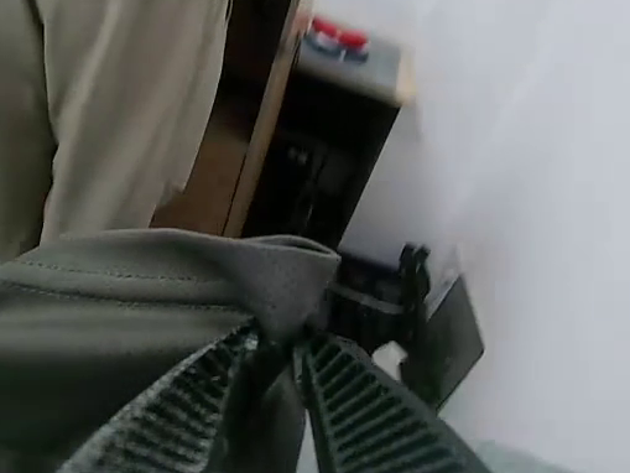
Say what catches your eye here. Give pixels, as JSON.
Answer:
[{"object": "shirt", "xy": [107, 315]}]

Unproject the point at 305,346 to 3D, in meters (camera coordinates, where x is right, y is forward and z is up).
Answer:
(-0.002, 0.127, -0.025)

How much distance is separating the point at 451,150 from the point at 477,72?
0.176 meters

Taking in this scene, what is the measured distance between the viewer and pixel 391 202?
1378 mm

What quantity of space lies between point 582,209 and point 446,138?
1.495ft

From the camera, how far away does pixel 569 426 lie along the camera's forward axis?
739 mm

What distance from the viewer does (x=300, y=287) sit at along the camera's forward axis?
13.5 centimetres

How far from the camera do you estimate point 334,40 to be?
1.126 m

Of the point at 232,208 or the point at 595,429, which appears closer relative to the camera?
the point at 595,429

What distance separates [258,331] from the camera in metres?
0.134

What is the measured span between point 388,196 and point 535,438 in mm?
705

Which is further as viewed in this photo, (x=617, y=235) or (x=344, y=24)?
(x=344, y=24)

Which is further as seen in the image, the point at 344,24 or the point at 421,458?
the point at 344,24

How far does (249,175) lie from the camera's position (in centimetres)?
105.1

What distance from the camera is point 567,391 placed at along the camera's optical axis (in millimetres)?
764

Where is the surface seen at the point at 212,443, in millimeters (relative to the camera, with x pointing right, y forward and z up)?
(-17, 94, -35)

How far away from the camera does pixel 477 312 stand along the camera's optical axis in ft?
3.537

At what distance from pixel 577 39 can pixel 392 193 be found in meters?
0.543
